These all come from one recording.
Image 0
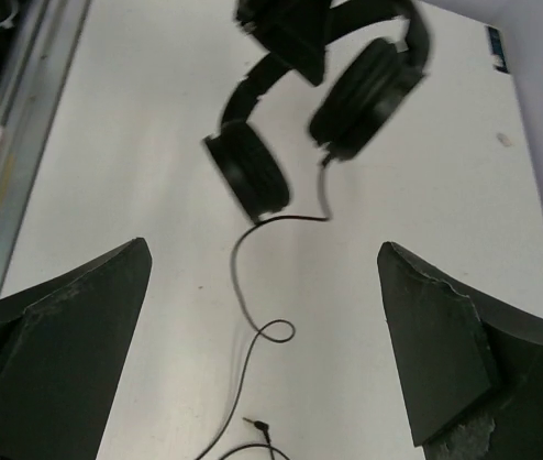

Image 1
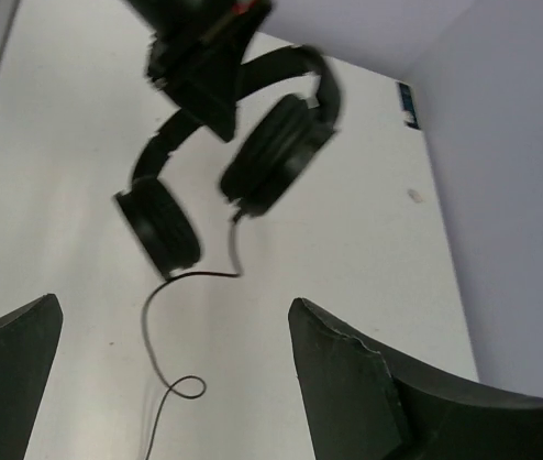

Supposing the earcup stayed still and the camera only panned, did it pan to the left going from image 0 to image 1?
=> no
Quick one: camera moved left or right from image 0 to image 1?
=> right
